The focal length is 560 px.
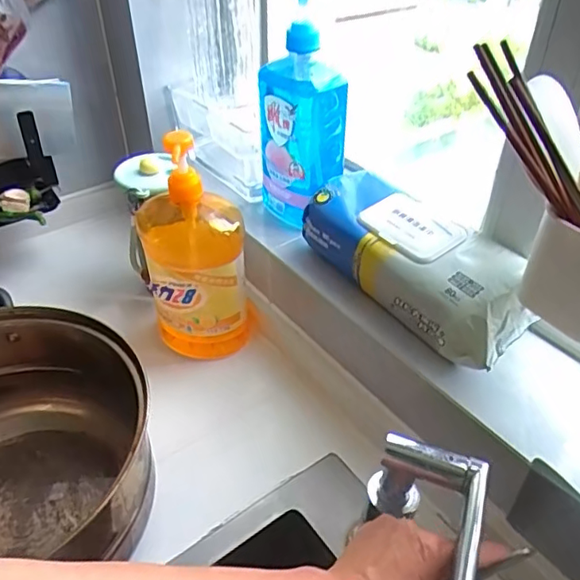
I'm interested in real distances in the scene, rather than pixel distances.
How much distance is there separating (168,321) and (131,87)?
1.980ft

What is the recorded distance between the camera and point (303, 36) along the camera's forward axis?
1.852 feet

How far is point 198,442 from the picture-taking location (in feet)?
1.992

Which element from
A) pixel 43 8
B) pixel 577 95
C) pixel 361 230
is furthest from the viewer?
pixel 43 8

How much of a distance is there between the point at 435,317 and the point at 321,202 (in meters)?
0.183

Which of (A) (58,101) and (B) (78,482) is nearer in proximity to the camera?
(B) (78,482)

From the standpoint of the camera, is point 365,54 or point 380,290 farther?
point 365,54

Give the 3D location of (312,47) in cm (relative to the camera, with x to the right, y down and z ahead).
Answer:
(2.3, -24.6, 56.4)

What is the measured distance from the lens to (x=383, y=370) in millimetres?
631

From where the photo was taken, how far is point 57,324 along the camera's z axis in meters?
0.546

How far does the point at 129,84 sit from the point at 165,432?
72.4 centimetres

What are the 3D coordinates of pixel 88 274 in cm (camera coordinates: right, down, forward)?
(-33.3, -2.6, 92.4)

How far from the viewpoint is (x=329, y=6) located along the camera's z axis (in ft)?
3.614

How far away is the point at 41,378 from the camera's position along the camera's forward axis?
578 mm

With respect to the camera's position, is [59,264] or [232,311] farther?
[59,264]

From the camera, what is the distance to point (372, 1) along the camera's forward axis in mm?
1257

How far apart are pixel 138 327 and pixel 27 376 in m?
0.171

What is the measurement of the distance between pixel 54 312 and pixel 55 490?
0.587 feet

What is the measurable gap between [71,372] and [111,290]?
0.734 feet

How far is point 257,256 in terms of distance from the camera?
663mm

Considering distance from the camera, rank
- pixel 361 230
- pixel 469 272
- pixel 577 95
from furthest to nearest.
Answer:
pixel 361 230 > pixel 469 272 > pixel 577 95

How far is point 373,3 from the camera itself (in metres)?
1.270

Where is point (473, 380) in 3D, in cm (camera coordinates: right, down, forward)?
(16.1, 8.0, 49.5)
